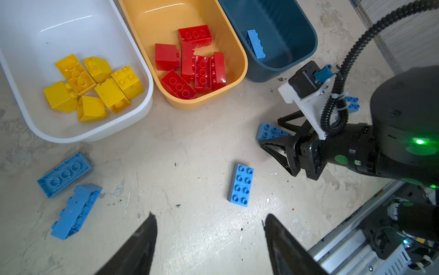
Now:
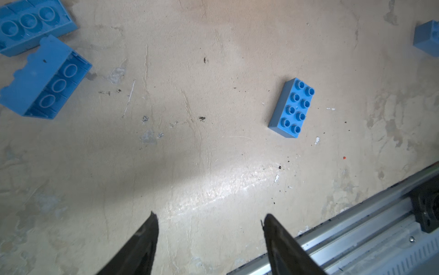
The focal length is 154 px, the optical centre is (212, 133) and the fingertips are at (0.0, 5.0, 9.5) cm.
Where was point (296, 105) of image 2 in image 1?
[242, 183]
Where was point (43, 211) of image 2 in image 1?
out of view
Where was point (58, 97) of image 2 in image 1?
[83, 216]
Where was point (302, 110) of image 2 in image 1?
[247, 186]
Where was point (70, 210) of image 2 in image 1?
out of view
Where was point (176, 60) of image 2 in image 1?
[156, 169]
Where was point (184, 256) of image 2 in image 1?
out of view
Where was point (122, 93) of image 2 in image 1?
[122, 202]
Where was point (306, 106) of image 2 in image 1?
[249, 182]
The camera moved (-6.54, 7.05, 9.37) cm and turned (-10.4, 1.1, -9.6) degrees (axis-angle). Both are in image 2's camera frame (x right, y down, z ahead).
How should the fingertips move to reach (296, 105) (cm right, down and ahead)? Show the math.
Same point in image 1: (242, 183)
Lens distortion: small
With the camera's turn undone = (242, 183) rotated by (10.4, -1.1, 9.6) degrees = (232, 157)
Parallax in x = 232 − 296 = -64 px
Pixels from centre = 232 − 212 = 20 px
Depth = (focal length × move right − pixels from centre × move ahead) / parallax = (154 × (-6.54) − 20 × 9.37) / (-64) = (-1007.16 − 187.4) / (-64) = -1194.56 / (-64) = 18.7 cm
Right of the camera ≈ 10.1 cm
Down from the camera ≈ -3.2 cm
From the fingertips = (right, down, depth) − fingertips = (10.1, -3.2, 18.7) − (0.0, 5.0, 9.5) = (10.1, -8.2, 9.2) cm
Between the fingers? no
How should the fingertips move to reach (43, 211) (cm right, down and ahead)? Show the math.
Same point in image 1: out of view, so can't triangulate
Depth ≈ 14.9 cm
Right of the camera ≈ -16.5 cm
Down from the camera ≈ 7.1 cm
From the fingertips = (right, down, depth) − fingertips = (-16.5, 7.1, 14.9) − (0.0, 5.0, 9.5) = (-16.5, 2.1, 5.4) cm
Between the fingers? no
